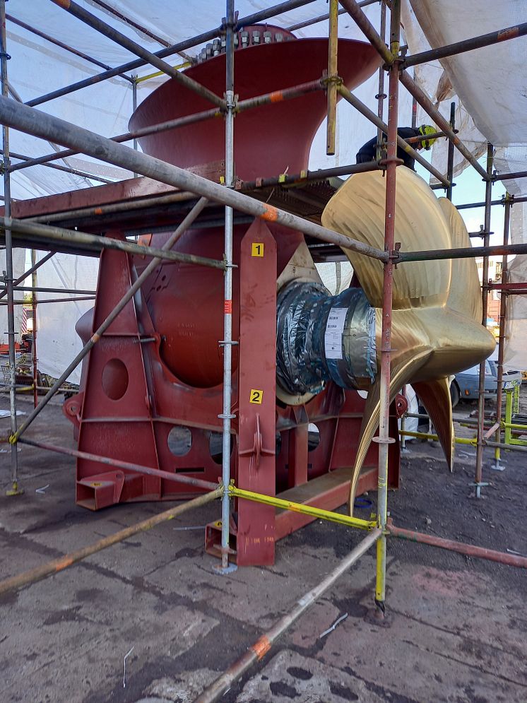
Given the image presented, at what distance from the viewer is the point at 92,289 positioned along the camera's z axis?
12312 mm

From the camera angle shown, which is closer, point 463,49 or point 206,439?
point 463,49

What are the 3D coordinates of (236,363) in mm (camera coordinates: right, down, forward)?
(-248, 110, 4477)

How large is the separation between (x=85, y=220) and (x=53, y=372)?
9265 mm

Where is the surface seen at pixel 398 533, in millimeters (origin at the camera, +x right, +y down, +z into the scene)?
(765, 1032, 2785)

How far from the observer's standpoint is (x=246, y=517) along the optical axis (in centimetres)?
376

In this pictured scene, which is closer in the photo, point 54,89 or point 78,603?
point 78,603

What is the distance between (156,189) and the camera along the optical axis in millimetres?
3959

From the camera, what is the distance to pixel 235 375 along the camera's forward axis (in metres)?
4.41

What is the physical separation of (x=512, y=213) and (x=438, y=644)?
7.48m

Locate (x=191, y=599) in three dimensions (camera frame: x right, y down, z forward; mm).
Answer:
(-485, 1659, 3279)

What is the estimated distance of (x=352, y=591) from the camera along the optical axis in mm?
3408

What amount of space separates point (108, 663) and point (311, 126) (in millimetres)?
4532

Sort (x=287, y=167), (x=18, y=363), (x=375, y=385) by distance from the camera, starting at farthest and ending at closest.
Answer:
(x=18, y=363), (x=287, y=167), (x=375, y=385)

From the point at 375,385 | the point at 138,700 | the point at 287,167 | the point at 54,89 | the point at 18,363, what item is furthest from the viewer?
the point at 18,363

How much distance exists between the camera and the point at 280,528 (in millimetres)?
4121

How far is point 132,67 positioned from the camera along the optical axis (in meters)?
4.62

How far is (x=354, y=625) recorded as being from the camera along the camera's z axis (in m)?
3.01

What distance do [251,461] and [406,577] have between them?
1432 millimetres

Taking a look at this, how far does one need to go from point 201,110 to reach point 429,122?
698 centimetres

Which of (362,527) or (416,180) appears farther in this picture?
(416,180)

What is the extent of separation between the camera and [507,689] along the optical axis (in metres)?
2.50

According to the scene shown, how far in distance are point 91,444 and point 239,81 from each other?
379 centimetres
